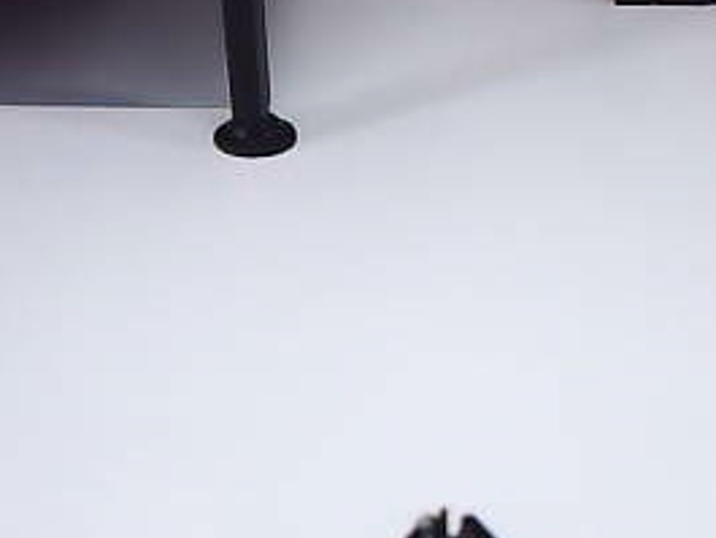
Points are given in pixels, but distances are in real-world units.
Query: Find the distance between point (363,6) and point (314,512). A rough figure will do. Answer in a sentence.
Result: Point (363,6) and point (314,512) are 12 inches apart.
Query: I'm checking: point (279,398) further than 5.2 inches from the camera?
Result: Yes
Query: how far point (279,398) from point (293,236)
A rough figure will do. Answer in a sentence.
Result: In the real scene, point (279,398) and point (293,236) are separated by 3 inches, point to point.
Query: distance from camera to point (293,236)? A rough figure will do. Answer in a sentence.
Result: Point (293,236) is at a depth of 15 inches.
